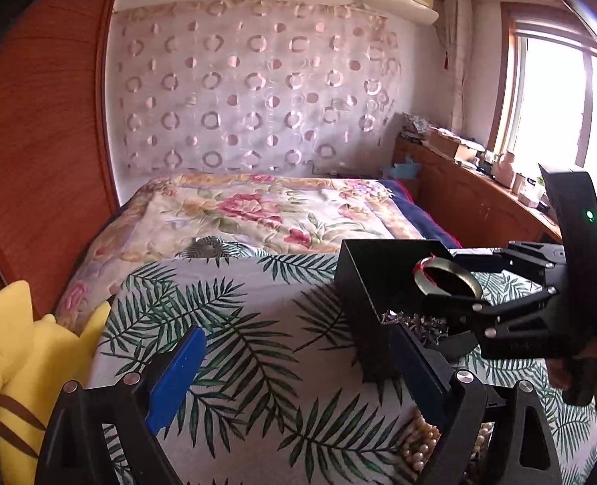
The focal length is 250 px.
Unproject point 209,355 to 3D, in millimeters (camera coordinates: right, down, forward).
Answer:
(-76, 95, 183)

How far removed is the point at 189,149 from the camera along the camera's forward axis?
1.713 m

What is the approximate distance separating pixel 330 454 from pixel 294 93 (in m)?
1.999

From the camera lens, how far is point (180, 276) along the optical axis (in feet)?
0.848

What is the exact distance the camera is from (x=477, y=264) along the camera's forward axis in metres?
0.188

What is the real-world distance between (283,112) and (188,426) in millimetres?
1961

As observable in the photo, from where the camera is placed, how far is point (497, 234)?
1095 millimetres

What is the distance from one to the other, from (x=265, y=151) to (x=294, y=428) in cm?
195.8

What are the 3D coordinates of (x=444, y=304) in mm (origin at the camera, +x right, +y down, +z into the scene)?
(106, 43, 153)

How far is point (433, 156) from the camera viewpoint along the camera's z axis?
1.589 metres

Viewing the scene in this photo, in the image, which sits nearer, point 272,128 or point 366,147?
point 272,128

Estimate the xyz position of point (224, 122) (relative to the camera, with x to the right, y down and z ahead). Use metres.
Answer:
(-0.557, -0.925, 1.665)

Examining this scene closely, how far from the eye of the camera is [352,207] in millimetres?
1113

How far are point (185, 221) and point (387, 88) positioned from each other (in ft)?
6.212

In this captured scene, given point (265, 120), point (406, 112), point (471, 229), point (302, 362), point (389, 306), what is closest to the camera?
point (302, 362)

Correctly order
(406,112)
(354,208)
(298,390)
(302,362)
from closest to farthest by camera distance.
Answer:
(298,390)
(302,362)
(354,208)
(406,112)

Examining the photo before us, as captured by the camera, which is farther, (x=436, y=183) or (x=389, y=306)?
(x=436, y=183)

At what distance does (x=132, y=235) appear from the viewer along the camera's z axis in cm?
69.7

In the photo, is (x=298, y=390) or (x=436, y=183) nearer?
(x=298, y=390)

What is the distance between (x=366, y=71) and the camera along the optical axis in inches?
62.77

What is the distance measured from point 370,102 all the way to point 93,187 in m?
1.988

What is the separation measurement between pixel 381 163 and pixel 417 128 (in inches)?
18.80

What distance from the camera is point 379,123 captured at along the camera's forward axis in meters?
1.873
